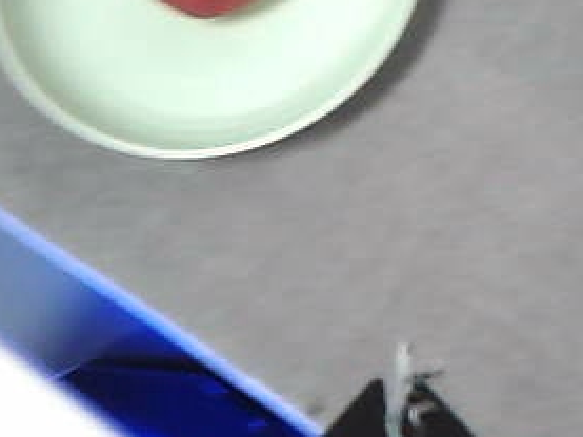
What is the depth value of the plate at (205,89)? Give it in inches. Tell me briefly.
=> 17.2 inches.
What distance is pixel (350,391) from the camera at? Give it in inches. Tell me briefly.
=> Depth: 15.7 inches.
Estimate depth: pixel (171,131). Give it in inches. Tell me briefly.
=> Around 17.0 inches.
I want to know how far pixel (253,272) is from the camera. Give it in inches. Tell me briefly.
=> Estimated at 16.5 inches.
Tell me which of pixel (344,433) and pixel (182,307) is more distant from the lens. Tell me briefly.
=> Pixel (182,307) lies farther out.
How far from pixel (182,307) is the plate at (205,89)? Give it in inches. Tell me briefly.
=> About 3.9 inches apart.
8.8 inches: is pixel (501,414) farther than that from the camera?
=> yes
